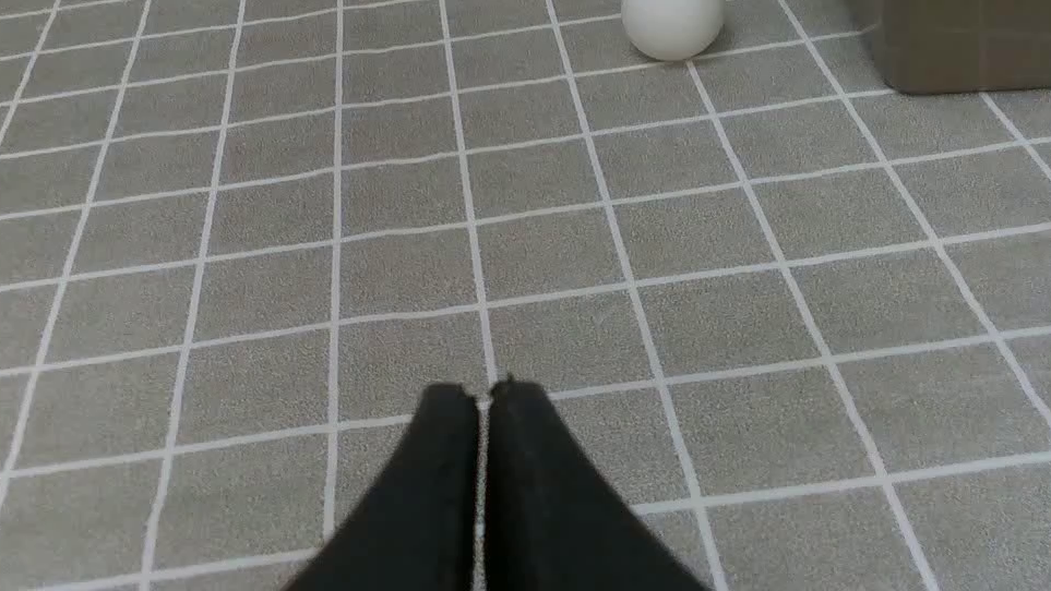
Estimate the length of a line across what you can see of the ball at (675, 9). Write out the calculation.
Real span ≈ 4.0 cm
Edges: (621, 9), (723, 9)
Apparent span = 723 - 621 = 102 px
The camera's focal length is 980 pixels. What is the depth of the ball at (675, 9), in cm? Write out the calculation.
Distance = focal length * real span / apparent span = 980 * 4.0 / 102 = 38.4 cm
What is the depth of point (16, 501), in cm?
28.1
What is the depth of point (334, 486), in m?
0.273
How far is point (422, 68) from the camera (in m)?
0.419
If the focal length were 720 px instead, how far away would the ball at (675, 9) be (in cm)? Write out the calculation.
Distance = focal length * real span / apparent span = 720 * 4.0 / 102 = 28.2 cm
